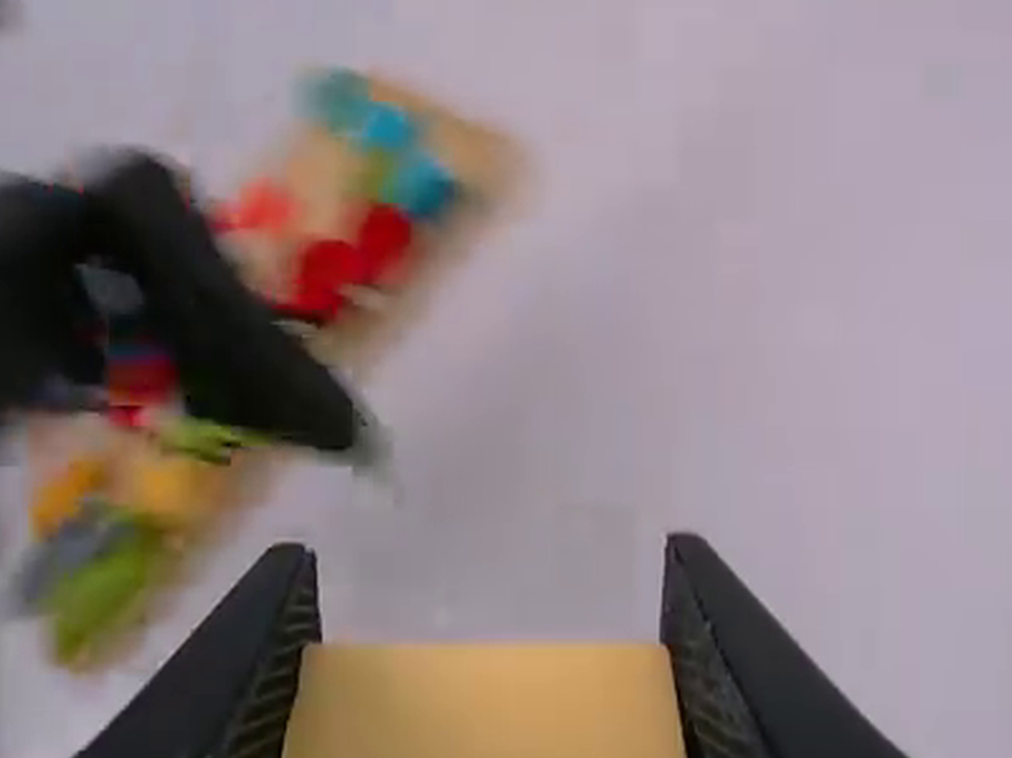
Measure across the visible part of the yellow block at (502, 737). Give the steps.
Physical span ≈ 3.1 cm
Edge pixels: (287, 737), (681, 737)
Span in pixels = 681 − 287 = 394 px
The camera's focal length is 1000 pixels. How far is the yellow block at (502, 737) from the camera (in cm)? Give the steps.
Depth = focal length × physical span ÷ span in pixels = 1000 × 3.1 ÷ 394 = 7.9 cm
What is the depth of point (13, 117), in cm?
78.9
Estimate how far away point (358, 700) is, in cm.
8.1
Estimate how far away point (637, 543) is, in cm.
33.9
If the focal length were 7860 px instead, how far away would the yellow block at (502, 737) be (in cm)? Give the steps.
Depth = focal length × physical span ÷ span in pixels = 7860 × 3.1 ÷ 394 = 61.8 cm
